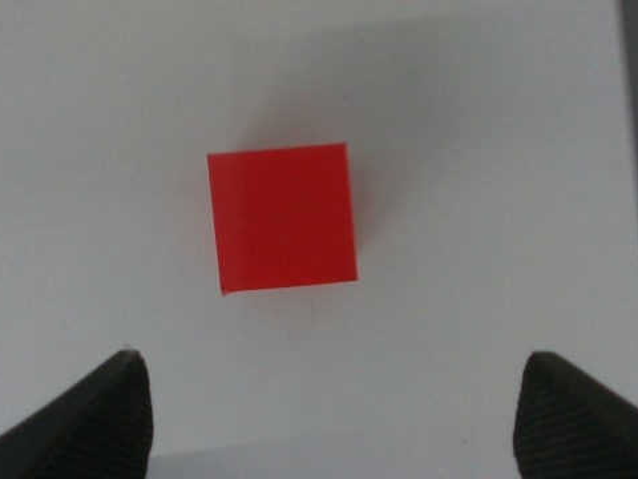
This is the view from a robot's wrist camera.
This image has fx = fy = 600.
Operator: Need the vertical delta between the gripper's pointing axis and the red cube in gripper coordinates. Answer in a sentence.
Robot: The up/down move of the end effector in its own frame that lines it up with the red cube is 0.4 centimetres up.
Operator: Would the gripper still be short of the red cube after advancing 5 centimetres in the direction it points? Return a boolean.
Robot: true
Operator: Align with the red cube: left or right? Answer in a sentence.
Robot: To grasp the red cube, the jaws have to slide left.
